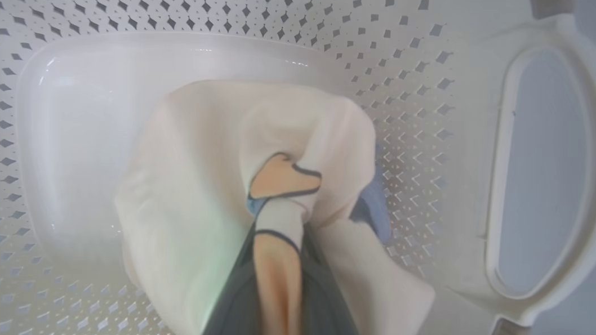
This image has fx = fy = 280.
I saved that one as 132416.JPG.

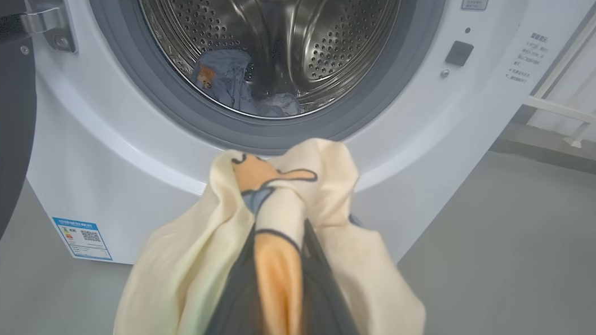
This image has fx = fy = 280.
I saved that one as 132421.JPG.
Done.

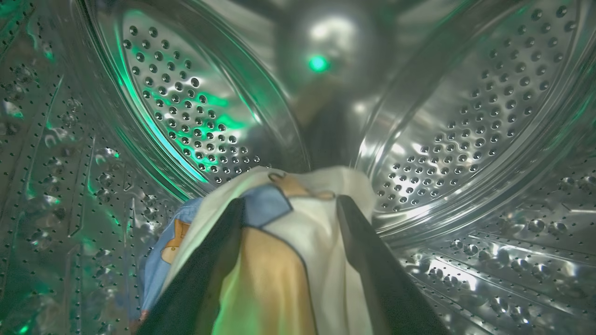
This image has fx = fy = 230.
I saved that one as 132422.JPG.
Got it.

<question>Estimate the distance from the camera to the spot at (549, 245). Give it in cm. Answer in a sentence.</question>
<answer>The camera depth at the spot at (549, 245) is 18.2 cm.</answer>
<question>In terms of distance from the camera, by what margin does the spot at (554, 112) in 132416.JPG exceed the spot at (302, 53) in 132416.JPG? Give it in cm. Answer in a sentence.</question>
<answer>The extra depth of the spot at (554, 112) in 132416.JPG over the spot at (302, 53) in 132416.JPG is 5.5 cm.</answer>
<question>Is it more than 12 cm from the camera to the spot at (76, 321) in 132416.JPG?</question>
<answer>yep</answer>
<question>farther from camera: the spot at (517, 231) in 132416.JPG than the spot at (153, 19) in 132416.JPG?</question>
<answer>yep</answer>
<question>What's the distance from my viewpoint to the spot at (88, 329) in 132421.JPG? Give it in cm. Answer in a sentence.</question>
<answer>The estimated depth of the spot at (88, 329) in 132421.JPG from the camera is 41.2 cm.</answer>
